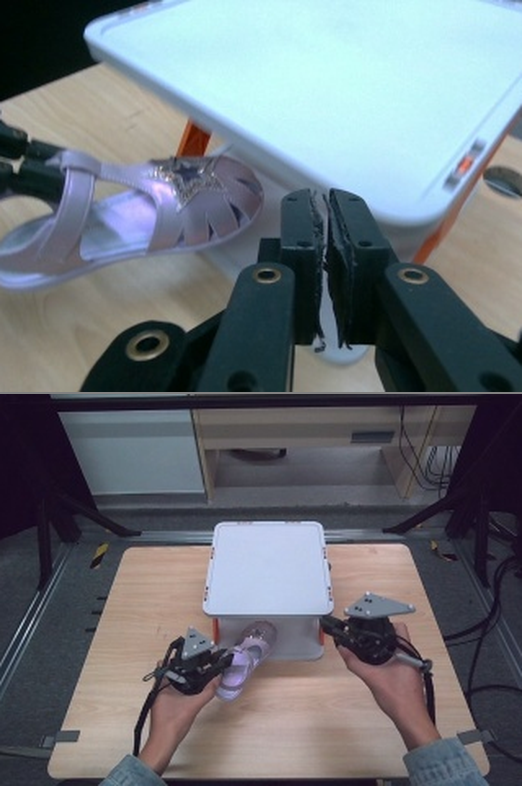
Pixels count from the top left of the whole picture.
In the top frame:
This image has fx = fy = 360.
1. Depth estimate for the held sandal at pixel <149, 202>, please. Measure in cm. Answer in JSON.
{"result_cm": 24.2}
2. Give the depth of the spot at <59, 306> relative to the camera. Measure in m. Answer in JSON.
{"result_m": 0.292}
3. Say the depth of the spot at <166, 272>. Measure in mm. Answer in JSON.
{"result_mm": 307}
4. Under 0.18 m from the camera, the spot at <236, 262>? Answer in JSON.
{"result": false}
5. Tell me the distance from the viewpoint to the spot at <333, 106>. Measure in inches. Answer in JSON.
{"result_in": 6.8}
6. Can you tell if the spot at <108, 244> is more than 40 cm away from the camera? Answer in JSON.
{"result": false}
